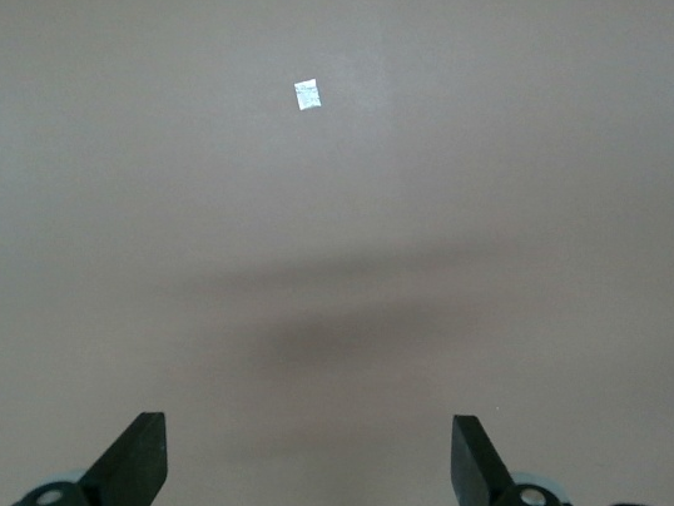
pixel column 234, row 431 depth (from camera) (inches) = 24.1
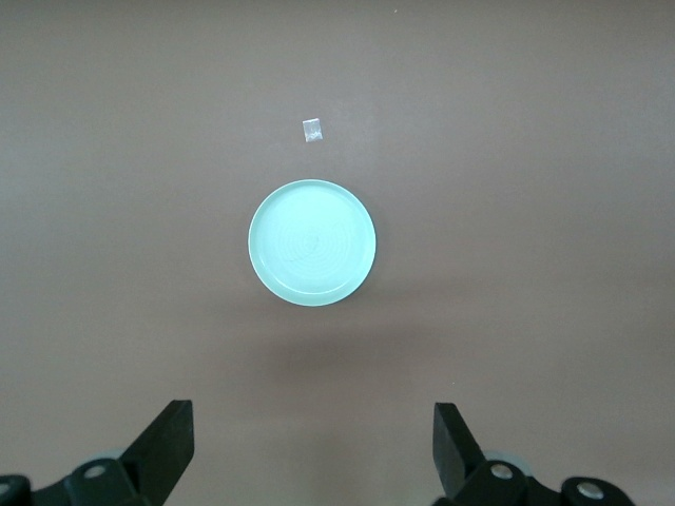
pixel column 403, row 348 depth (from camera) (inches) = 25.0
